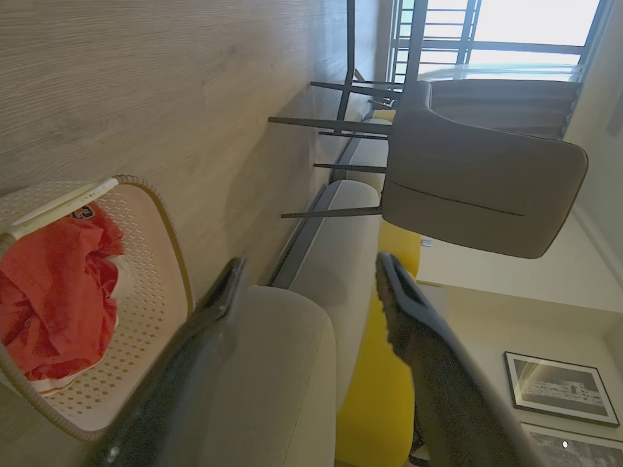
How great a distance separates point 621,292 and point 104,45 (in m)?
4.197

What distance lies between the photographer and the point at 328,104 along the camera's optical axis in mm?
1737

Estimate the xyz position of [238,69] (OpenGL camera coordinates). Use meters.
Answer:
(-0.194, 0.437, -0.831)

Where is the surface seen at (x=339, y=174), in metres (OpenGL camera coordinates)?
(0.176, 0.377, -2.009)

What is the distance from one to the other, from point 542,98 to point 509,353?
9.646 ft

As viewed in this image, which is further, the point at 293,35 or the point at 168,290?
the point at 293,35

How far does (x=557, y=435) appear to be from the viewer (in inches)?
93.86

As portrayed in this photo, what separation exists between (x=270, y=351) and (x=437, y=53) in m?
4.165

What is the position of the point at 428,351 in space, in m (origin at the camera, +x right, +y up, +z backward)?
(0.026, -0.026, -0.070)

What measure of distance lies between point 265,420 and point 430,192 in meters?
0.806

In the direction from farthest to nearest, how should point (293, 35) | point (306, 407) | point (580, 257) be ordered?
point (580, 257), point (293, 35), point (306, 407)

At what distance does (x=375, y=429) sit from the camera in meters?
1.428

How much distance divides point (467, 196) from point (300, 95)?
0.790 metres

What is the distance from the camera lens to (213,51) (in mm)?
719

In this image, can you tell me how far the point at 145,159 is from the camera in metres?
0.581

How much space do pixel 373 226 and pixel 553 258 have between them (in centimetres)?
279.4

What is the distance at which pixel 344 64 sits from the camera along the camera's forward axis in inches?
77.79

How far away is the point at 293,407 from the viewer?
60.3 centimetres

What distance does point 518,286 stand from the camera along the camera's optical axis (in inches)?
117.74

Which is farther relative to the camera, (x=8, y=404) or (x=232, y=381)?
(x=232, y=381)

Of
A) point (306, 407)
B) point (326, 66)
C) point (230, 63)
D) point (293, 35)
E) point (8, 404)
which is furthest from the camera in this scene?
point (326, 66)

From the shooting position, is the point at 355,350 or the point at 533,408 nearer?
the point at 355,350

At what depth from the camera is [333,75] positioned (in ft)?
5.790
